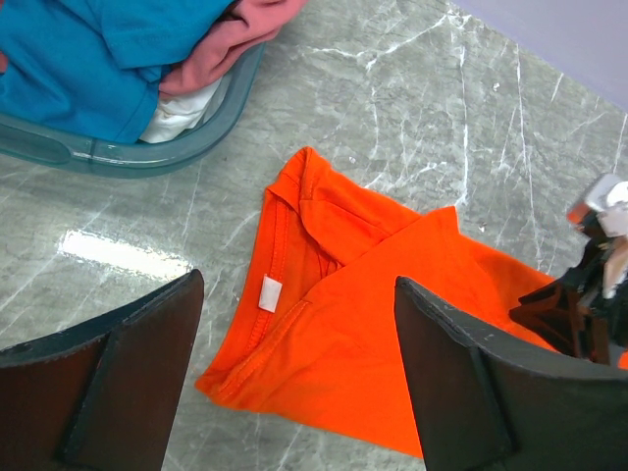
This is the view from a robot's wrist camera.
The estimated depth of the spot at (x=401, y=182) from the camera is 16 inches.
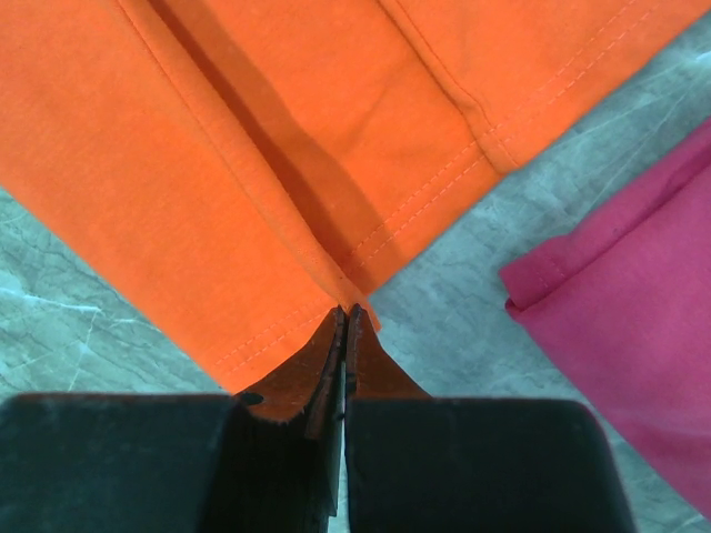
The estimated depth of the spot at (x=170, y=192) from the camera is 6 inches.
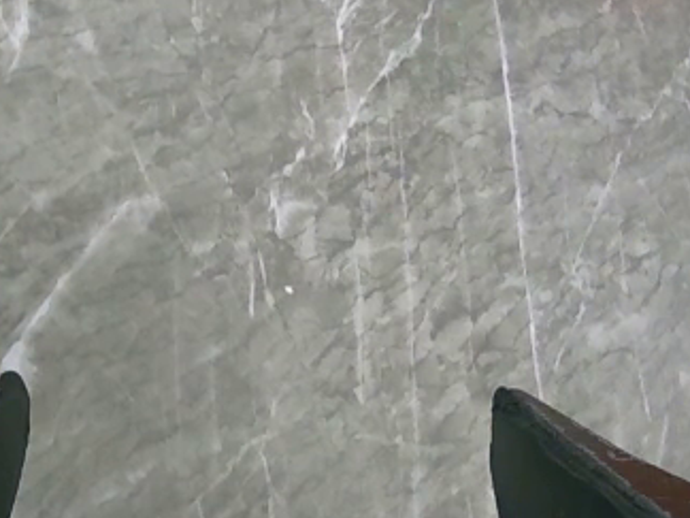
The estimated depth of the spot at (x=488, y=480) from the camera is 16 inches.
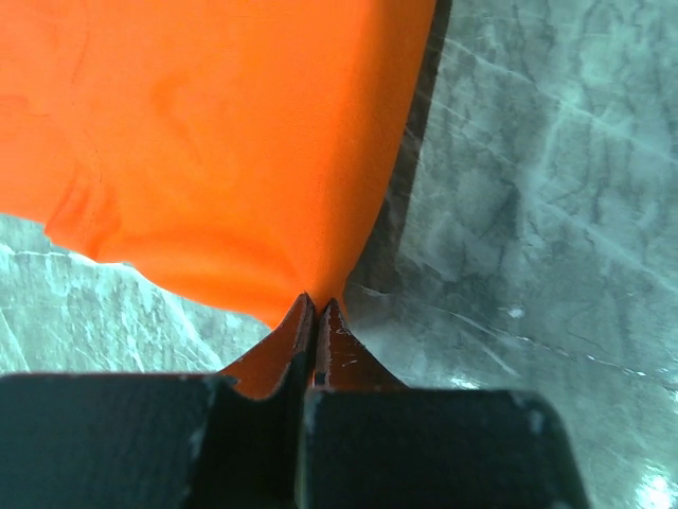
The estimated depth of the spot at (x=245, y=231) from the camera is 8 inches.
